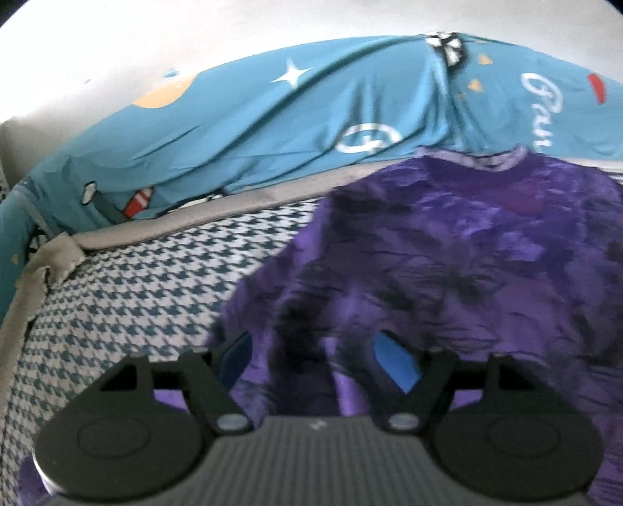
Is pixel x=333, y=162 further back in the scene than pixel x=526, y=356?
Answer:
Yes
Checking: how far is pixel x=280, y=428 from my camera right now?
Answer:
2.4 inches
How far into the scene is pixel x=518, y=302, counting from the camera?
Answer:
7.6 inches
